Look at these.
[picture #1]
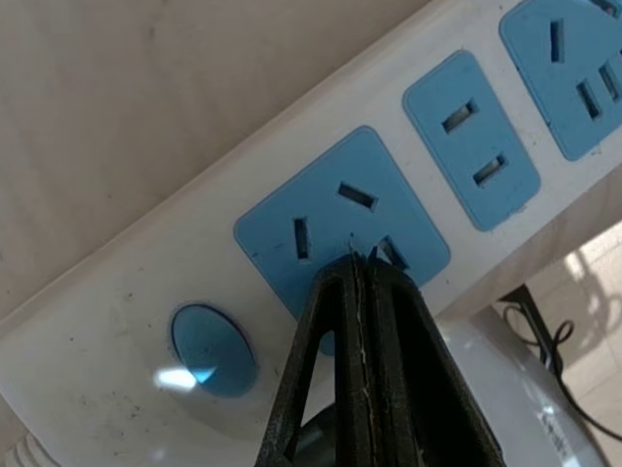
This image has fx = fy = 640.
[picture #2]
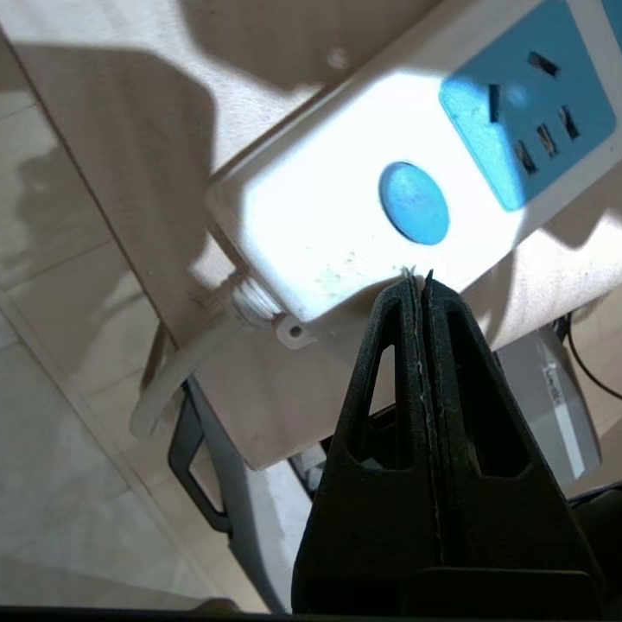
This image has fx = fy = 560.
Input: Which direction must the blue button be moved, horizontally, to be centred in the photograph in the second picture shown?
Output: left
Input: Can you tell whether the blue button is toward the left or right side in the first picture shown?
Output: left
